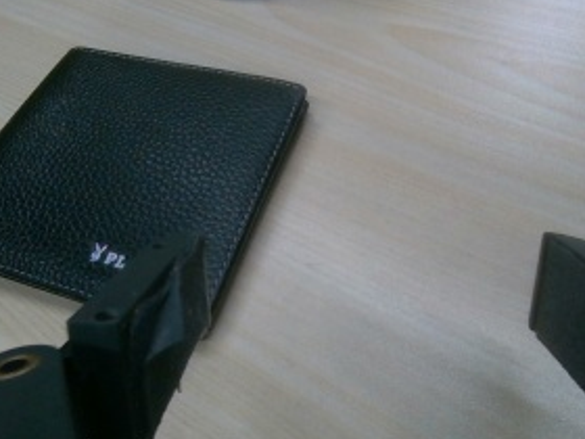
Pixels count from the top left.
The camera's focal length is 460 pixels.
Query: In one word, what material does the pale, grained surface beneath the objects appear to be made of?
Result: Wood
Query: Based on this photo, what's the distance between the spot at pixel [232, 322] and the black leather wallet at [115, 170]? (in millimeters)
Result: 74
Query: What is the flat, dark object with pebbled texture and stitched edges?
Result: It is a wallet.
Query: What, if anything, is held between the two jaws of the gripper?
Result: Nothing is held between them.
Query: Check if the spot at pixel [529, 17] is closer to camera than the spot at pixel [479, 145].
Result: no
